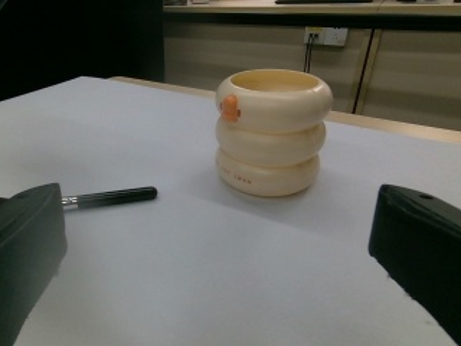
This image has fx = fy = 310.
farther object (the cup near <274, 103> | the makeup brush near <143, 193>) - The makeup brush.
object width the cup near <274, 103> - 9 centimeters.
